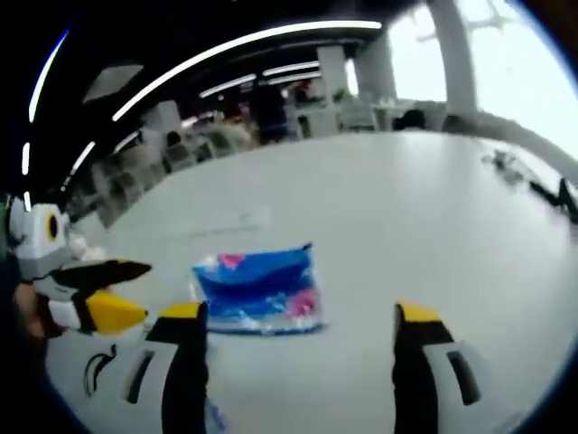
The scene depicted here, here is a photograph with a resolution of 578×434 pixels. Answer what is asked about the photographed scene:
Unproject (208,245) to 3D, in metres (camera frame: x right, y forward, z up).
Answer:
(-0.143, 0.285, -0.040)

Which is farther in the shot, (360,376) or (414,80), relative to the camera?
(414,80)

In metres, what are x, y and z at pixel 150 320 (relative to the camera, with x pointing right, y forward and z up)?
(-0.193, 0.171, -0.131)

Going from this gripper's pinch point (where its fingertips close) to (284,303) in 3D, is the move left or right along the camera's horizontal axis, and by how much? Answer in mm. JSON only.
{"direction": "left", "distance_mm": 24}

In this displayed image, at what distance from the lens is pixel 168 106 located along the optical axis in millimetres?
3343

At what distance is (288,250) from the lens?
0.242 m

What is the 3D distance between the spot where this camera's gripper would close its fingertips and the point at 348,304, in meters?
0.059

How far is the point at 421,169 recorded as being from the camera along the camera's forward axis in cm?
37.1

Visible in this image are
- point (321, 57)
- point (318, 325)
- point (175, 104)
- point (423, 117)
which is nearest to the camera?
point (318, 325)

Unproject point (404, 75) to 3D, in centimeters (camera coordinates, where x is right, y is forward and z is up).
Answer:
(202.5, 242.5, 274.3)

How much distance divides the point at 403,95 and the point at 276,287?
4173mm

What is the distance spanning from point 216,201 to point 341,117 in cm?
269.5

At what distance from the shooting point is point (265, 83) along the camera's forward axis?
6.424 feet

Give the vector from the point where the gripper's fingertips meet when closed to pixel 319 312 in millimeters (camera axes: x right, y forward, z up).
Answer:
(8, 29, -26)

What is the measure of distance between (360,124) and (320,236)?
2.874m

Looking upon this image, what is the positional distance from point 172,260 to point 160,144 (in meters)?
3.374

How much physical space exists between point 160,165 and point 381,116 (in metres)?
3.684

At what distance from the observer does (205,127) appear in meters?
2.893

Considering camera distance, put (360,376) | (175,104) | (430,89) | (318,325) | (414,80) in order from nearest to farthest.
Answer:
(360,376) < (318,325) < (430,89) < (414,80) < (175,104)

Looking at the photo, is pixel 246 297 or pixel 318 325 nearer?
pixel 318 325

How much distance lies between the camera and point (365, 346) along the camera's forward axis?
12.7 centimetres

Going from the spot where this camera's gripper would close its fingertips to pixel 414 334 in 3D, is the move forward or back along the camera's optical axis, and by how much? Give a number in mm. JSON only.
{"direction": "back", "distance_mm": 63}

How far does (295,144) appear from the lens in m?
0.747

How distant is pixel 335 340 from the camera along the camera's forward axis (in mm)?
139

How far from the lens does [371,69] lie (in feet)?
11.471

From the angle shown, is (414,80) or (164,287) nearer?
(164,287)

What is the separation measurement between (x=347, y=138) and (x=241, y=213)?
0.554 meters
